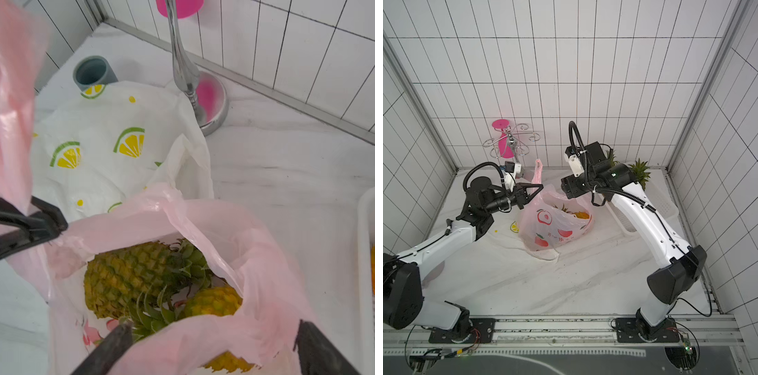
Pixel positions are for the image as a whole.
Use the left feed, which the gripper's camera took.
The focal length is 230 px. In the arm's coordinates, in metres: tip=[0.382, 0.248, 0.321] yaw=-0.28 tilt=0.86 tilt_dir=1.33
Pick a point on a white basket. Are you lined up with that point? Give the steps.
White basket: at (366, 285)
Where the gripper would land if lowered vertically: (223, 315)
Error right in the image: about 0.180 m
Error up in the image: about 0.036 m
Image right, in the arm's axes = (cos(yaw), sin(yaw)) = (cos(-0.28), sin(-0.28)) = (0.961, -0.276)
Image up, in the arm's axes = (-sin(yaw), cos(yaw)) = (0.276, 0.961)
Move = error right * image right + error up * image up = 0.180 * (0.961, -0.276) + 0.036 * (0.276, 0.961) = (0.183, -0.015) m
Goal = tip + move = (0.382, 0.248) + (0.183, -0.015) = (0.565, 0.233) m
Length of the move = sqrt(0.183^2 + (-0.015)^2) = 0.184 m
Lined up (within 0.02 m)? 0.184 >= 0.02, so no
